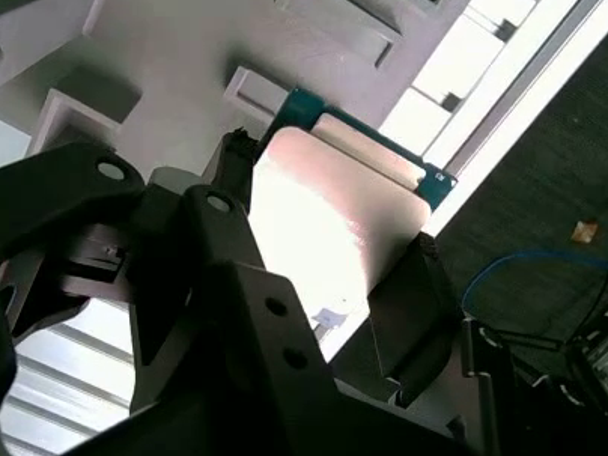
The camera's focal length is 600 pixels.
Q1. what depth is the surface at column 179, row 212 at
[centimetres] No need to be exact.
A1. 11 centimetres

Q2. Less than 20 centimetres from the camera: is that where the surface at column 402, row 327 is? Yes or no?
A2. Yes

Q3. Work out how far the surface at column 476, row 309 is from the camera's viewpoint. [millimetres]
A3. 1308 millimetres

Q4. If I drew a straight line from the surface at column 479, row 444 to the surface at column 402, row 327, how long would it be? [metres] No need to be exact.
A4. 0.05 metres

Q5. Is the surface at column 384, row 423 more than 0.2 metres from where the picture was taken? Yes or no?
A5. No

